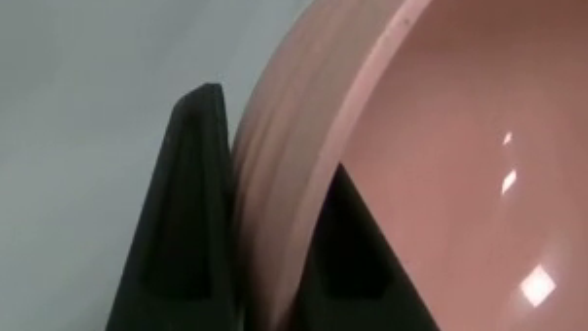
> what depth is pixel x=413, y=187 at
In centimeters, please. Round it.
approximately 16 centimeters
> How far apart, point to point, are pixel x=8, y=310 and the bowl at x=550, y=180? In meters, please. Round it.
approximately 0.36 meters
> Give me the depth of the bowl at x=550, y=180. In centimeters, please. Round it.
approximately 17 centimeters
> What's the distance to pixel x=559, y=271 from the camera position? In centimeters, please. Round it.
approximately 17 centimeters
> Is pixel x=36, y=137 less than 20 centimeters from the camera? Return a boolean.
false
